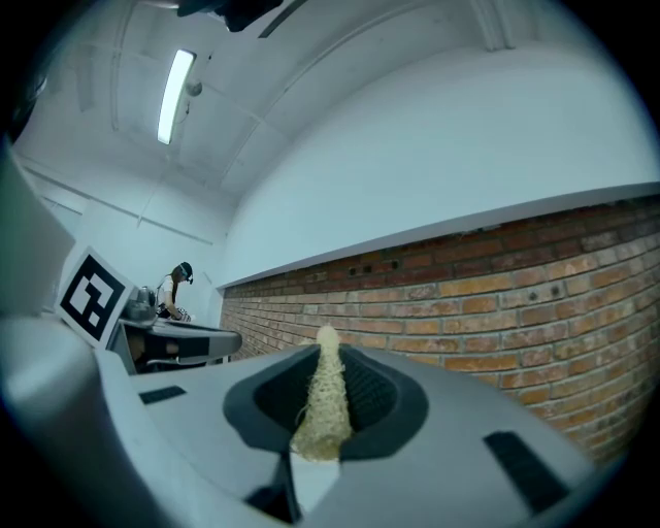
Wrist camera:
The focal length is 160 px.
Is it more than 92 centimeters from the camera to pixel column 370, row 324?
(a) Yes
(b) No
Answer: b
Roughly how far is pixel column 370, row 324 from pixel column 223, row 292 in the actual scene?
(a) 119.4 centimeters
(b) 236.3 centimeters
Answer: b
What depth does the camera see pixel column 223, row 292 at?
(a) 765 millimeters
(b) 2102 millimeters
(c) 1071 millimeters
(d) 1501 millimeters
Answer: b
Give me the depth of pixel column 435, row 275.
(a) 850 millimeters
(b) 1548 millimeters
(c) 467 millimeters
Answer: c
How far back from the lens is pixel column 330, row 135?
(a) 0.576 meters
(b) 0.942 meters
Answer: b
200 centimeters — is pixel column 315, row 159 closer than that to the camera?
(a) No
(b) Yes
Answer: b
